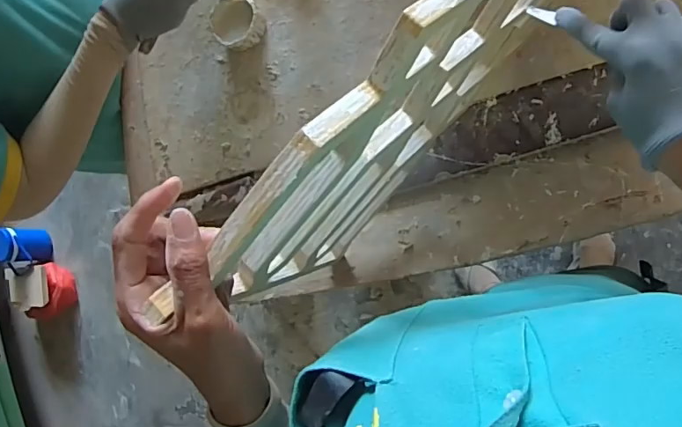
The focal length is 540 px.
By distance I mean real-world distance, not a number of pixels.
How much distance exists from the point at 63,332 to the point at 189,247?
69.92 inches

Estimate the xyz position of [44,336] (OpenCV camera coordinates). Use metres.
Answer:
(-1.118, 0.490, 1.770)

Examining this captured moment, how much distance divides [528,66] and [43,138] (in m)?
0.55

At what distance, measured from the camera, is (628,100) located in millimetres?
324

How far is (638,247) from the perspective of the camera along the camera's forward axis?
4.024 ft

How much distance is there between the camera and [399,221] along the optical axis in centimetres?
58.6

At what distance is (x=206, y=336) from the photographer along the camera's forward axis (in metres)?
0.28

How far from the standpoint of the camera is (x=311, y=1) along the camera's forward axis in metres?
0.62

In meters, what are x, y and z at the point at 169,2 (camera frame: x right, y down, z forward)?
(-0.201, -0.225, 0.554)

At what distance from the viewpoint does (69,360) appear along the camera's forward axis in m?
1.79

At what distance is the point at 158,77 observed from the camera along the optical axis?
0.69 meters

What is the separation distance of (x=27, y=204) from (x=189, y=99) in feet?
0.82

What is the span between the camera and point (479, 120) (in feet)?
1.83

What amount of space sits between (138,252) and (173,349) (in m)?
0.06

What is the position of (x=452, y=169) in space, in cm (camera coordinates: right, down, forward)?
(11.7, -4.6, 56.4)

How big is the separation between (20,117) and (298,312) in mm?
1096

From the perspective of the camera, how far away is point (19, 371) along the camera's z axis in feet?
6.10
